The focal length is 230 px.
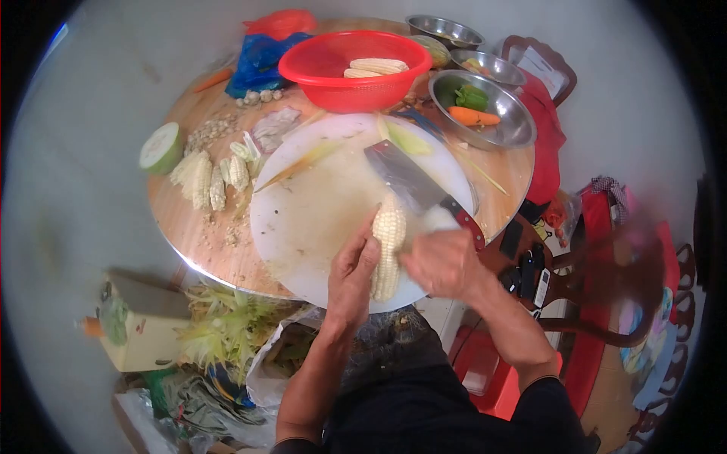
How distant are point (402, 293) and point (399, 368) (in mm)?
187

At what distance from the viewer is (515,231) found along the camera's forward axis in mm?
743

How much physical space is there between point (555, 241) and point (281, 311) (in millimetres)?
1608

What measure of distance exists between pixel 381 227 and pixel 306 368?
0.751 feet

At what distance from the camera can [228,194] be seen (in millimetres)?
449

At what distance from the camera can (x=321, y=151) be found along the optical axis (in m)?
0.450

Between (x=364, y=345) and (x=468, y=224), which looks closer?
(x=468, y=224)

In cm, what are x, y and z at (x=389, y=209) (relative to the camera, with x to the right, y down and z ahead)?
(3.9, -2.5, 26.9)

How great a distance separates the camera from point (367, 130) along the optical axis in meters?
0.468

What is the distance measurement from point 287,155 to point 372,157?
17.3cm

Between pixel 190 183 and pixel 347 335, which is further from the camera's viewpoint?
pixel 190 183

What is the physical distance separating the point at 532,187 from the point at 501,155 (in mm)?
572

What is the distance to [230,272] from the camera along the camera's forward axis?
1.308 ft

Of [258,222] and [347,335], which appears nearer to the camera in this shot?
[347,335]

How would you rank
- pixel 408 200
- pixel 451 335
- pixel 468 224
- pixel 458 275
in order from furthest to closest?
pixel 451 335
pixel 408 200
pixel 468 224
pixel 458 275

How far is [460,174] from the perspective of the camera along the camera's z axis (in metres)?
0.422

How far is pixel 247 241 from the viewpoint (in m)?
0.421

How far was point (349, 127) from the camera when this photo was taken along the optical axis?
477 mm

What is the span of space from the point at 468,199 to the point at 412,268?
0.760ft

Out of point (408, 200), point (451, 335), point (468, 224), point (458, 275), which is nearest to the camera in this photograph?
point (458, 275)

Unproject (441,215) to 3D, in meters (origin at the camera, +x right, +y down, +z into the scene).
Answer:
(0.149, -0.029, 0.388)

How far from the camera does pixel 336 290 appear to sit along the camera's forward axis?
0.918 ft

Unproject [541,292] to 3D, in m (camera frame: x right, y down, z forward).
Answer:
(0.698, 0.227, 0.647)
